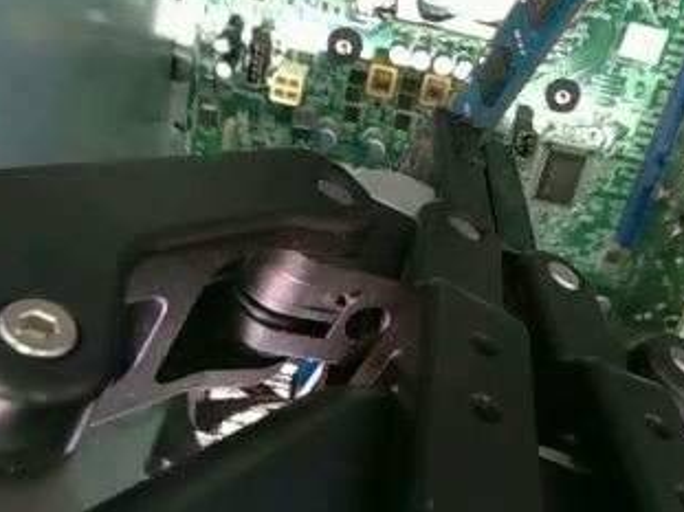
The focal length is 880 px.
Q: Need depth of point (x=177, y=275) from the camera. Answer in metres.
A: I'd estimate 0.100 meters.
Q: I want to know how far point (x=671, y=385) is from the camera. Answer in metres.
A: Roughly 0.116 meters.
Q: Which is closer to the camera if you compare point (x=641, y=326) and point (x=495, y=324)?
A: It looks like point (x=495, y=324) is nearer.
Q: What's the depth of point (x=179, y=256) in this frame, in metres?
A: Point (x=179, y=256) sits about 0.098 meters away.
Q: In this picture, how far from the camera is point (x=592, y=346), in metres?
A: 0.115 meters, roughly.
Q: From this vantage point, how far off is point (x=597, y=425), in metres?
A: Looks like 0.096 meters.
